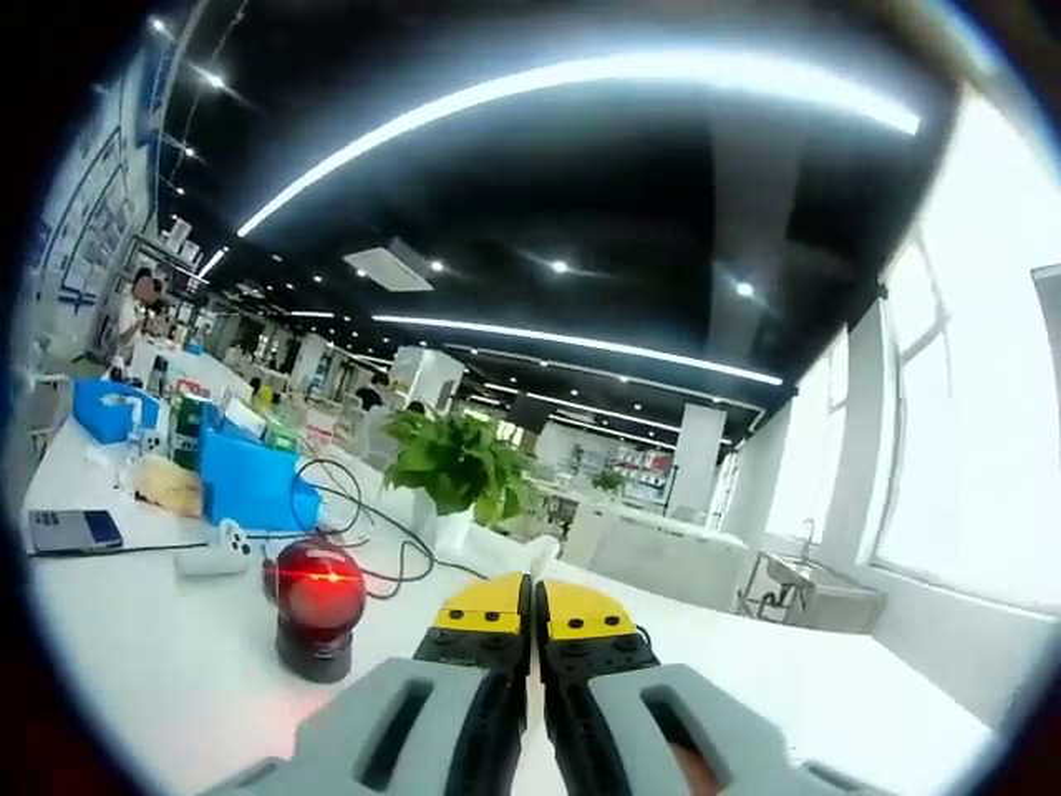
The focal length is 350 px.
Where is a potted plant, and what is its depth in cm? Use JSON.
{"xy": [456, 475], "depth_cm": 67.1}
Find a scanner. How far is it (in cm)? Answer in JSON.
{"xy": [319, 604], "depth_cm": 21.3}
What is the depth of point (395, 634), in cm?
33.9
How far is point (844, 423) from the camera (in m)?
2.010
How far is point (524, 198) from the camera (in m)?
2.419
